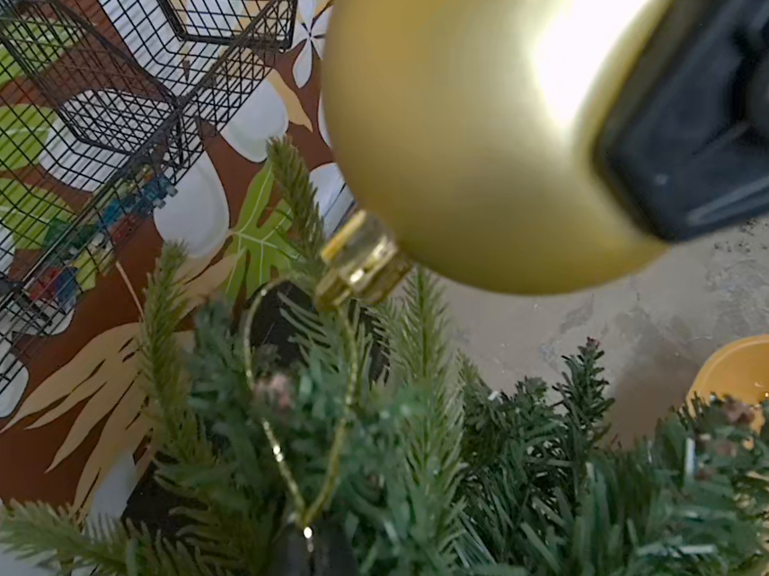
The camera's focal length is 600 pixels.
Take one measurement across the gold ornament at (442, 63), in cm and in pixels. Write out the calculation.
True span ≈ 3.6 cm
Edge pixels: (325, 50), (622, 85)
Span in the image = √((622 - 325)² + (85 - 50)²) = 299 px
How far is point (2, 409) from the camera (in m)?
0.452
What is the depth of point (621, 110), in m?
0.059
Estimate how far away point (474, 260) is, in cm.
7.8
